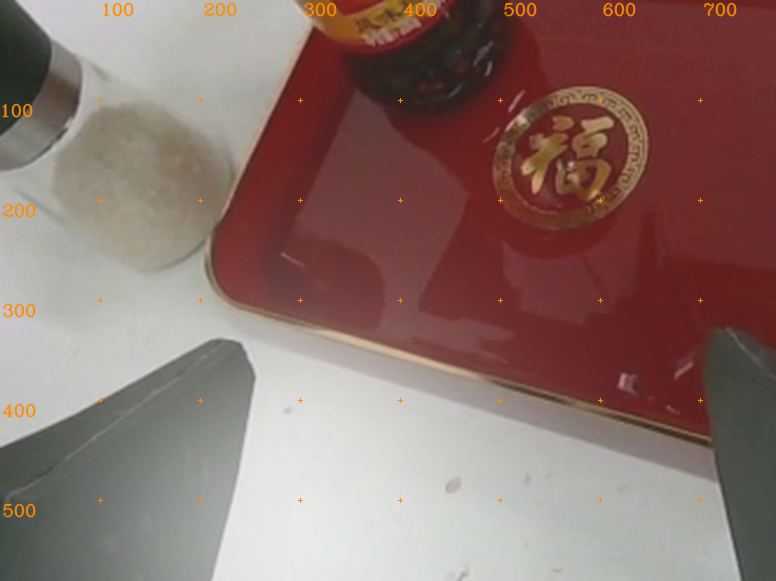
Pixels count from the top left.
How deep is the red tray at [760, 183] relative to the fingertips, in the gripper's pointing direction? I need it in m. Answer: roughly 0.114 metres
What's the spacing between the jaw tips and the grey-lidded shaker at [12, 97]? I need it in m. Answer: roughly 0.213 metres
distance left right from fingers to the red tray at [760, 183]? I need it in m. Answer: 0.084 metres to the right
